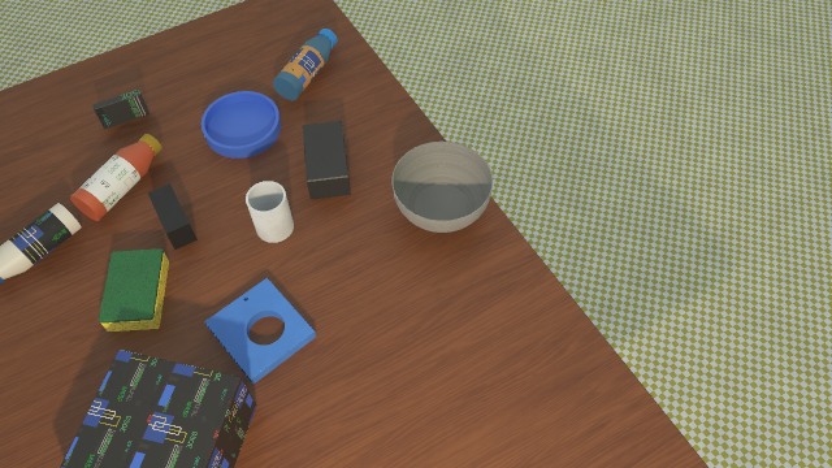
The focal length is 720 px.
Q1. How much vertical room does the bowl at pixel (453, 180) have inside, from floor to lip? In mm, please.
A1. 57

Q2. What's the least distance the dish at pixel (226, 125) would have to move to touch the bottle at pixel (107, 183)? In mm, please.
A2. 59

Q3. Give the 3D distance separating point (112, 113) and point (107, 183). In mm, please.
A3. 146

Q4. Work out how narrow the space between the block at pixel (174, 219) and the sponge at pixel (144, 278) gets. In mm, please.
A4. 17

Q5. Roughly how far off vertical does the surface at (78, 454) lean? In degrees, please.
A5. 90

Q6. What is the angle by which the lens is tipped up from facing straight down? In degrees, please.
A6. 34

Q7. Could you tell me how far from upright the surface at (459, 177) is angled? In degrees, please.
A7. 43

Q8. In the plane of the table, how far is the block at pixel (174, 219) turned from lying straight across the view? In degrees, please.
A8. 60

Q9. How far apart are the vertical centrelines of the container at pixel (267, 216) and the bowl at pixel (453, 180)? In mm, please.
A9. 222

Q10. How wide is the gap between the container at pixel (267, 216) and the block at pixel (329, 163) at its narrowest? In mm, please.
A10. 37

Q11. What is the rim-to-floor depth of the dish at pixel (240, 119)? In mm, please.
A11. 16

